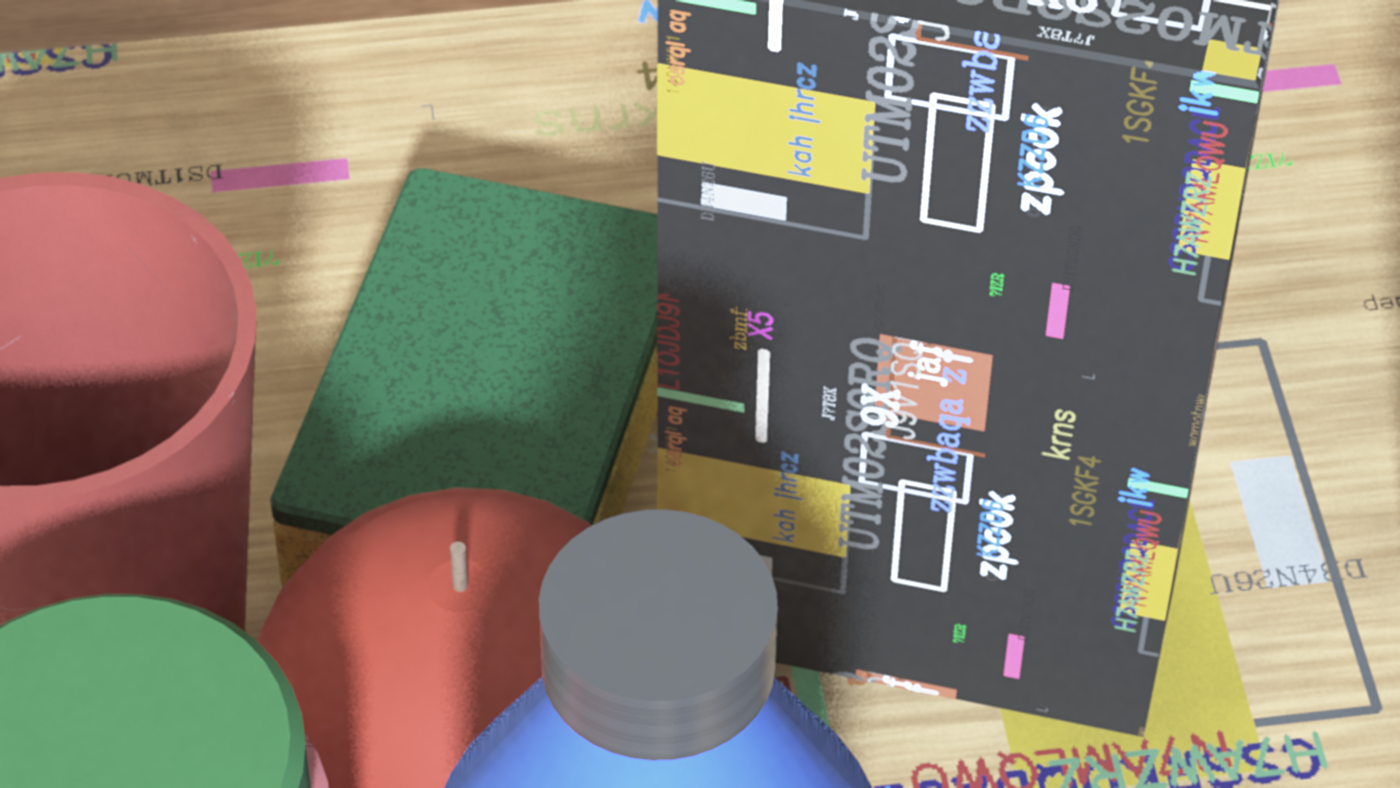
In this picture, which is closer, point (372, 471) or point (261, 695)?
point (261, 695)

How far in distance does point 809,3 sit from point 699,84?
2.7cm

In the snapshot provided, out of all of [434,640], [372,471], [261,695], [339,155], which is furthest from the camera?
[339,155]

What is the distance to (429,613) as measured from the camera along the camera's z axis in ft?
1.983

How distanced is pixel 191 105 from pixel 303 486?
13.2 cm

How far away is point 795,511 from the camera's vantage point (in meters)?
0.648

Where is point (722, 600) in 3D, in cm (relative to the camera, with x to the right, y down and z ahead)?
(0.3, 2.6, 46.3)

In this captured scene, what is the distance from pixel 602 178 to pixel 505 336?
0.246 ft

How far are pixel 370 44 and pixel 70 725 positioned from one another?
29.4 cm

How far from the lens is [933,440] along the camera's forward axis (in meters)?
0.624

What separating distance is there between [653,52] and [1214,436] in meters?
0.153

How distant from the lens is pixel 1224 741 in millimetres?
674

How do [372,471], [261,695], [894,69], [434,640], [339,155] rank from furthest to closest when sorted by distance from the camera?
[339,155], [372,471], [434,640], [894,69], [261,695]

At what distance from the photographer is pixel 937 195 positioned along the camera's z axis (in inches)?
22.76

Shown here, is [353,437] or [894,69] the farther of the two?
[353,437]

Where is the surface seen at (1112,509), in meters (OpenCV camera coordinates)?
(0.070, 0.020, 0.626)

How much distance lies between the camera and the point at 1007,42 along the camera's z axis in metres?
0.550

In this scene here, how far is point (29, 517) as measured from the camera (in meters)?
0.585

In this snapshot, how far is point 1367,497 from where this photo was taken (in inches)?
27.99

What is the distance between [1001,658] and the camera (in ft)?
2.184

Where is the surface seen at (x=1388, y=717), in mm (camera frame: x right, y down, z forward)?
(127, 60, 678)

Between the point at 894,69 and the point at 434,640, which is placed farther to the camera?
the point at 434,640

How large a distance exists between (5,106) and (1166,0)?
30.9 centimetres
